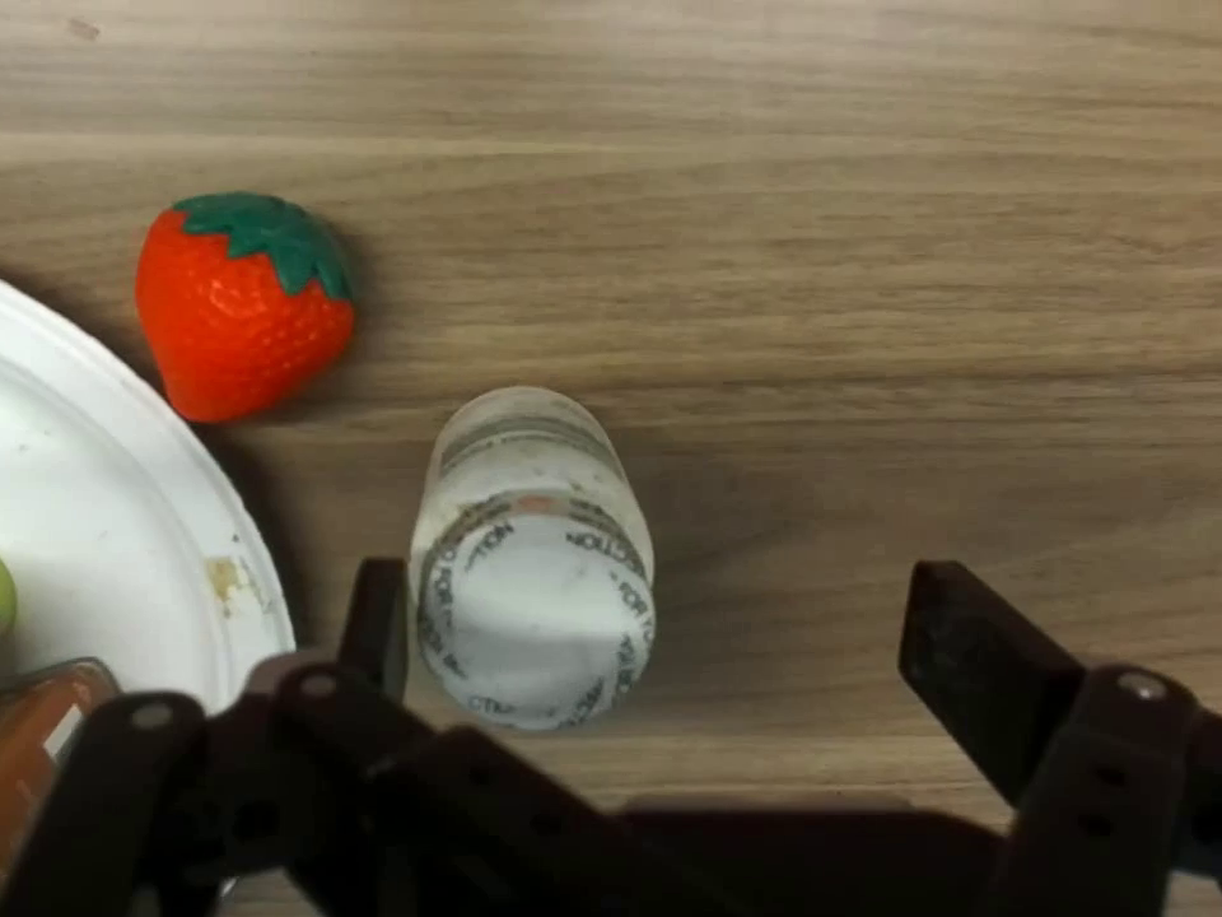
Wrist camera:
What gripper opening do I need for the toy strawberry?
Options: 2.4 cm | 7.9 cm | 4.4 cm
4.4 cm
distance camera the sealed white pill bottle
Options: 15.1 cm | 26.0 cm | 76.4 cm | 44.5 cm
15.1 cm
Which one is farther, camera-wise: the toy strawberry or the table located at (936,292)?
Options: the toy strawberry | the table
the table
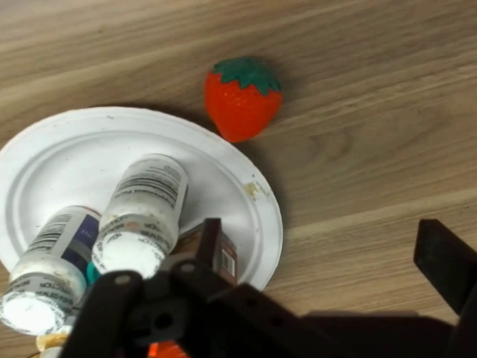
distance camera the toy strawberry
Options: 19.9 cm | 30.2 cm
19.9 cm
